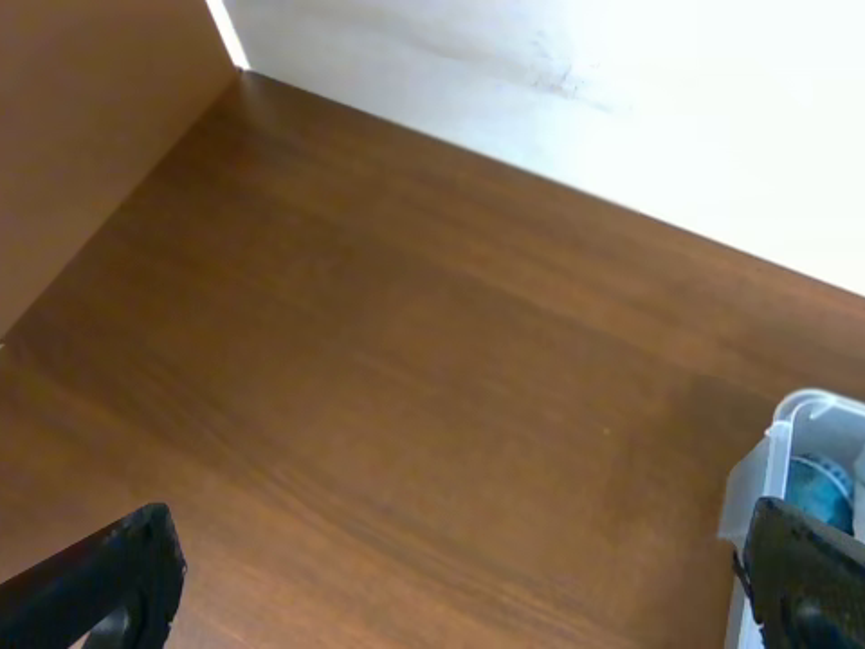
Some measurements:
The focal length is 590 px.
Q1. So is the container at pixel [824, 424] left of the fingers, or right of them?
A1. right

Q2. Estimate how far from the lens the container is.
A2. about 39.6 centimetres

